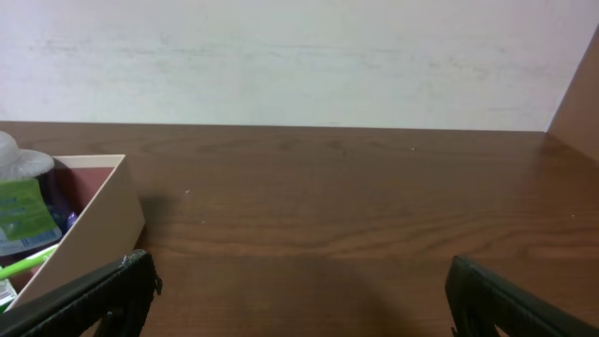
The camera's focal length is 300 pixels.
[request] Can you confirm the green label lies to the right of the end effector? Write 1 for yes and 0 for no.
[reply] 0
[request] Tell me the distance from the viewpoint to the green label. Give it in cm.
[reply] 28 centimeters
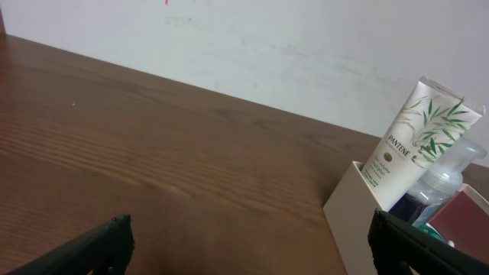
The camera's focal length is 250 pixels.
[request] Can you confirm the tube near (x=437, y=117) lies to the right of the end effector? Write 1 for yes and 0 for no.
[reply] 1
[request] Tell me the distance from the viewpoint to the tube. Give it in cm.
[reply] 23 centimeters
